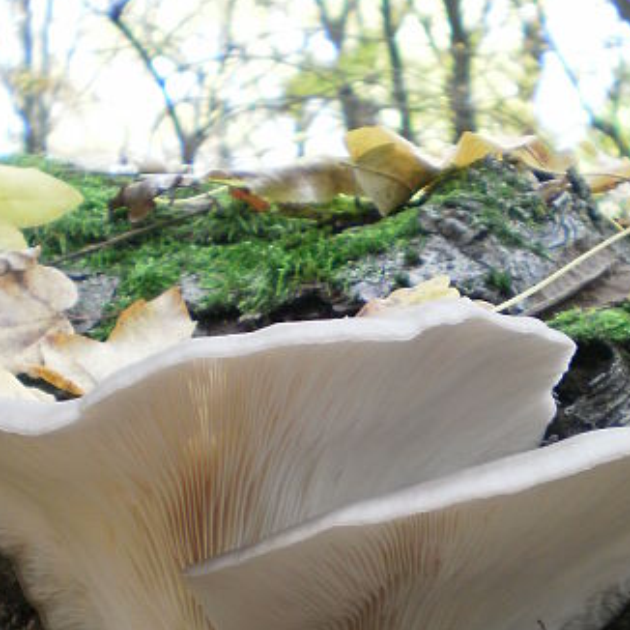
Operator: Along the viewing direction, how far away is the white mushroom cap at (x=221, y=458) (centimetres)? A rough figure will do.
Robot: It's about 29 cm away.
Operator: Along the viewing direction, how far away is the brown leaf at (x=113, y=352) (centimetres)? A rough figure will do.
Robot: It's about 33 cm away.
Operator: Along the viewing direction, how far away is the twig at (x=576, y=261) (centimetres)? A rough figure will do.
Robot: It's about 35 cm away.
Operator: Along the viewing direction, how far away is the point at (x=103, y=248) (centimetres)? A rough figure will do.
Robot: It's about 39 cm away.
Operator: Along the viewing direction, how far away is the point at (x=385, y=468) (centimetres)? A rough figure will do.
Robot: It's about 30 cm away.
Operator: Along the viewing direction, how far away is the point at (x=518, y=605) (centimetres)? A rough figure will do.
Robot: It's about 32 cm away.
